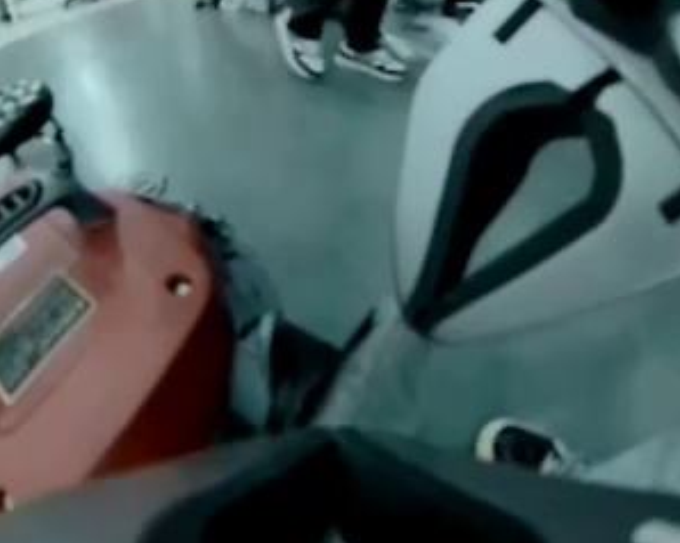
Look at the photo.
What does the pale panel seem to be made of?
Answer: Hard plastic
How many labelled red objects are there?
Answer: There is one labelled red object.
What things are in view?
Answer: A red object with a label, a pale panel with a dark-rimmed opening, several shoes, people's legs and a smooth floor are in view.
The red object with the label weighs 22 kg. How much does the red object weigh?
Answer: The red object weighs 22 kg.
How much extra distance from the camera does the surface at (x=375, y=231) have compared with the surface at (x=23, y=320)? Answer in cm.
Answer: roughly 61.1 centimeters
